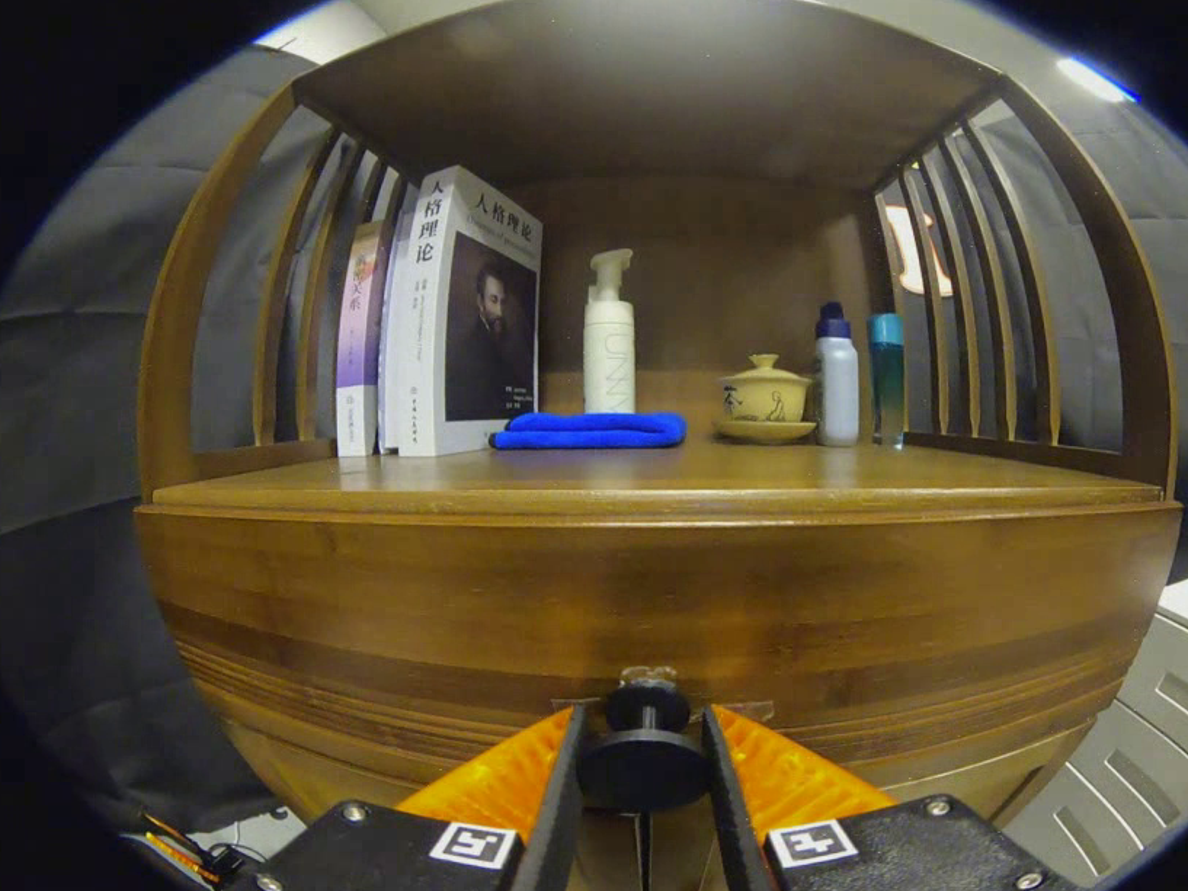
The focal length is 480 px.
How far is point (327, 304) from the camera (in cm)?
28.9
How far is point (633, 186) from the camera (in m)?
0.422
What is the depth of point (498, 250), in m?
0.334
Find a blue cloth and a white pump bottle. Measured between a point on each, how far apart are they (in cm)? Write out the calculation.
Blue cloth: pixel (543, 430), depth ≈ 33.4 cm
White pump bottle: pixel (607, 311), depth ≈ 35.9 cm
Gap in the image plane ≈ 12.8 cm
Depth gap = 35.9 − 33.4 = 2.5 cm
Straight-line distance = √(gap in the image plane² + depth gap²) = √(12.8² + 2.5²) = 13.0 cm
